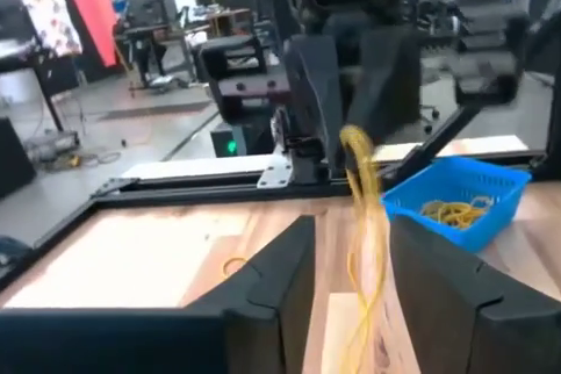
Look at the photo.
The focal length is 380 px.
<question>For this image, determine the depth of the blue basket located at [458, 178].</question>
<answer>510 mm</answer>
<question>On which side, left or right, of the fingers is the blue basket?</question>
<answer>right</answer>
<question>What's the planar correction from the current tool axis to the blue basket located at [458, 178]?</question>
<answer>right 172 mm, then down 132 mm</answer>
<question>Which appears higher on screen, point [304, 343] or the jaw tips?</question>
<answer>the jaw tips</answer>
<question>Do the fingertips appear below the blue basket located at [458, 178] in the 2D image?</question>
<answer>yes</answer>
